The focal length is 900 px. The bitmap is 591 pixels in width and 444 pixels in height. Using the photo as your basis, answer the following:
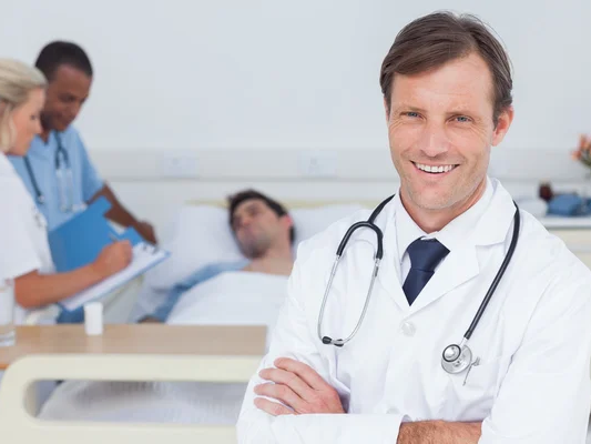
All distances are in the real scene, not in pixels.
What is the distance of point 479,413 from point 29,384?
91 cm

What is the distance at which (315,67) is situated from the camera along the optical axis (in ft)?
11.6

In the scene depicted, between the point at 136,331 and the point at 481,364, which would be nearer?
the point at 481,364

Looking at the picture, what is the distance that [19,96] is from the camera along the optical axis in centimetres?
271

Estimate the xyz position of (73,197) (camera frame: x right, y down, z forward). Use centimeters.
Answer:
(-77, -9, 313)

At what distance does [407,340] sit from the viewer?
4.48ft

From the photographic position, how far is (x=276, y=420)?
139cm

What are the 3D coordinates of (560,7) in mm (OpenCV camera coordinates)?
(1032, -836, 3497)

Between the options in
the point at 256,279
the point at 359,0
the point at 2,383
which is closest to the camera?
the point at 2,383

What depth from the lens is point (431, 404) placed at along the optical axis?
1359 mm

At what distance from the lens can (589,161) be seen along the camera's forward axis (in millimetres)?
3408

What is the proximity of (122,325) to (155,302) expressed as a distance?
41.0 inches

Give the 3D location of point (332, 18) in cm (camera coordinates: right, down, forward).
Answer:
(14, -80, 352)

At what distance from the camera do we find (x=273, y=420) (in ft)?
4.61

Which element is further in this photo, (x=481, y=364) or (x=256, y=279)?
(x=256, y=279)

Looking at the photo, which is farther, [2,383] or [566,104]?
[566,104]

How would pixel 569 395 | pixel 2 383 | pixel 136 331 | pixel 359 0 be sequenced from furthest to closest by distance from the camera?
pixel 359 0 → pixel 136 331 → pixel 2 383 → pixel 569 395

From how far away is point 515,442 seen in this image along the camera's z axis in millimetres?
1235

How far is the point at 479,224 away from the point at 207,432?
695mm

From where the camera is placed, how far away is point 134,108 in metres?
3.55

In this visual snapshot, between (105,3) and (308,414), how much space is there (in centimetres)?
254

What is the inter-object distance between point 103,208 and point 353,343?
1504 mm

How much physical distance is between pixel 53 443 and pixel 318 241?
695mm
